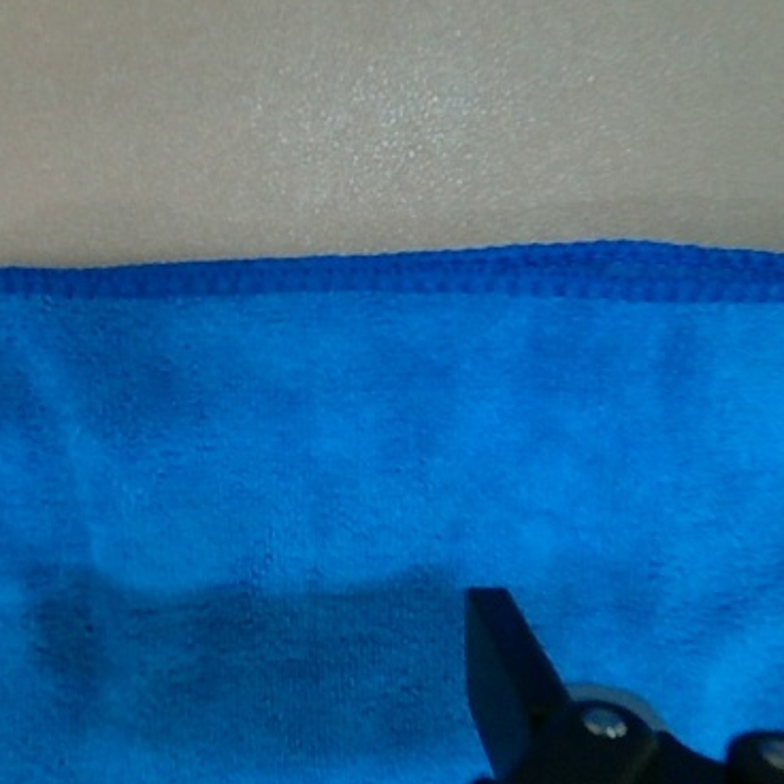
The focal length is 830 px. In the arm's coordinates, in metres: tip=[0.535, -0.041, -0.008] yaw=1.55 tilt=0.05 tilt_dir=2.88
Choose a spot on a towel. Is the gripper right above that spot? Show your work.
Towel: at (218, 488)
Going straight down, the gripper lands at: (223, 605)
Error right in the picture ≈ 0.000 m
Error up in the picture ≈ 0.025 m
Picture right, in the arm's axes = (cos(yaw), sin(yaw)) = (cos(1.55), sin(1.55)) = (0.021, 1.000)
Picture up, in the arm's axes = (-sin(yaw), cos(yaw)) = (-1.000, 0.021)
Move = error right × picture right + error up × picture up = 0.000 × (0.021, 1.000) + 0.025 × (-1.000, 0.021) = (-0.025, 0.001) m
Target = tip + move = (0.535, -0.041) + (-0.025, 0.001) = (0.510, -0.040) m
Distance to move = √((-0.025)² + 0.001²) = 0.025 m
Lined up (within 0.02 m)? 0.025 ≥ 0.02, so no
